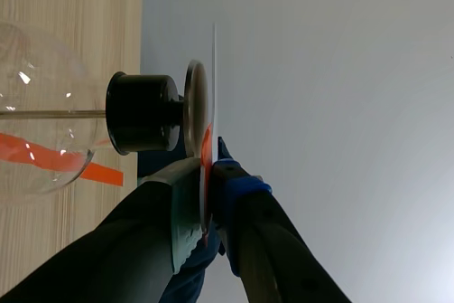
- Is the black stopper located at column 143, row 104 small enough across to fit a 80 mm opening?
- yes
